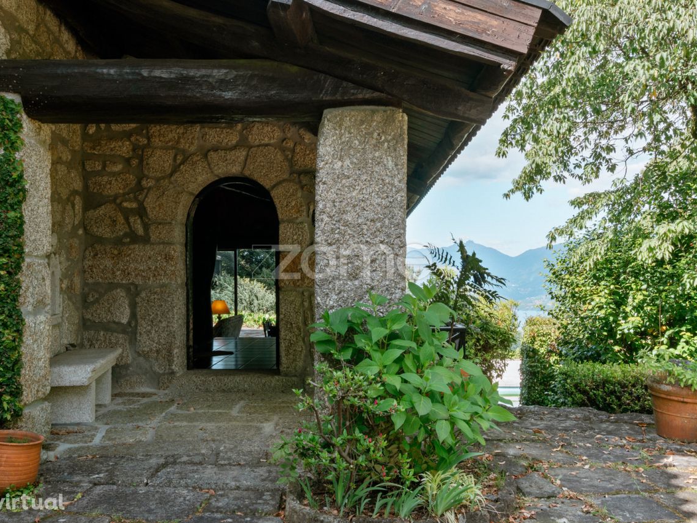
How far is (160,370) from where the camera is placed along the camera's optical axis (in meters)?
5.01

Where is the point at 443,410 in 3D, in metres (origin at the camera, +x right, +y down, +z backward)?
(0.41, 0.64, -2.38)

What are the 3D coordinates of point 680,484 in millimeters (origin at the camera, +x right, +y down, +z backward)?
(1872, 1259, -3153)

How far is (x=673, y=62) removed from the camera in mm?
6250

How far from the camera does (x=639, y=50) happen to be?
664cm

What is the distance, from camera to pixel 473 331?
21.2 feet

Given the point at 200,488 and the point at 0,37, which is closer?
the point at 200,488

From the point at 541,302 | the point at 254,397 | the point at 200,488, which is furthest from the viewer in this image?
the point at 541,302

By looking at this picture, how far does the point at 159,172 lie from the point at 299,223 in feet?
4.49

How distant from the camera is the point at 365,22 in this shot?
8.44 ft

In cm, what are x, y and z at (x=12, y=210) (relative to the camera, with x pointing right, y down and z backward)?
(-190, -29, -312)

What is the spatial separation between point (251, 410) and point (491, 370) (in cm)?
352

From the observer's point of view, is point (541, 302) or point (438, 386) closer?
point (438, 386)

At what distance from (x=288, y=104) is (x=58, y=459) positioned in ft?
8.10

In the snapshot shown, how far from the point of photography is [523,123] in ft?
27.5

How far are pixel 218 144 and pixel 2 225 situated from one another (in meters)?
2.27

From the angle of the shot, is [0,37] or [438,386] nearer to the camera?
[438,386]

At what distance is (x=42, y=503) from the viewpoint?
2658mm

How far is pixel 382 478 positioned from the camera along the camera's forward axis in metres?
2.47

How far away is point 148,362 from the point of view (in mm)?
5020

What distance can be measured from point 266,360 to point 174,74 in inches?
158

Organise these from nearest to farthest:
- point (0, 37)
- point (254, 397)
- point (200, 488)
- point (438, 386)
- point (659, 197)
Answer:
1. point (438, 386)
2. point (200, 488)
3. point (0, 37)
4. point (254, 397)
5. point (659, 197)

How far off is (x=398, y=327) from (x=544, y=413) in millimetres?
3028
